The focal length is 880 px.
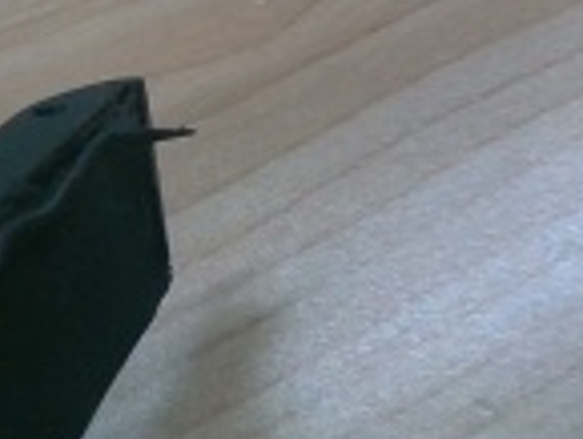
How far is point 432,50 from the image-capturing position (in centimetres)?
13.5

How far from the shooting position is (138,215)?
3.63 inches

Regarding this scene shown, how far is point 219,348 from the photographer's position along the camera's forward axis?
4.78 inches

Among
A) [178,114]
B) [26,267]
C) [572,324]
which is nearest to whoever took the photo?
[26,267]

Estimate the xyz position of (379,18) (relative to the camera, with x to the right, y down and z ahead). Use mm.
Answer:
(14, -32, 139)

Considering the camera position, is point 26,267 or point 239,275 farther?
point 239,275

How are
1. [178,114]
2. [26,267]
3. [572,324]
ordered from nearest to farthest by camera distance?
1. [26,267]
2. [572,324]
3. [178,114]

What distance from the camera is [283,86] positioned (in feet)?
0.446

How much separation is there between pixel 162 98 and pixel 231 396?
4.7cm

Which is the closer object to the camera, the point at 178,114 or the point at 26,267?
the point at 26,267

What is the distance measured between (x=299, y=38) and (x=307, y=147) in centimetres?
2.0

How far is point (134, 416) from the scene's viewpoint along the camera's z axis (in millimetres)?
119

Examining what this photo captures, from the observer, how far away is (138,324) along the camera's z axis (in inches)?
3.72

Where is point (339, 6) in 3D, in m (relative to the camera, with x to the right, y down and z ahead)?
(0.008, -0.034, 0.140)

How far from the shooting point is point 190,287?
0.411ft

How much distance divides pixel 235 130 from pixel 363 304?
3.4 centimetres

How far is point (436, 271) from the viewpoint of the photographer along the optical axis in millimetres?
120

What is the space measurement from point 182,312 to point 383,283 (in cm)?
2.7

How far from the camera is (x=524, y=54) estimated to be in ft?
0.433

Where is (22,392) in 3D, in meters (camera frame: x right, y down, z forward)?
(-0.020, 0.013, 0.075)

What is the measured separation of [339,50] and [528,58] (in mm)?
30
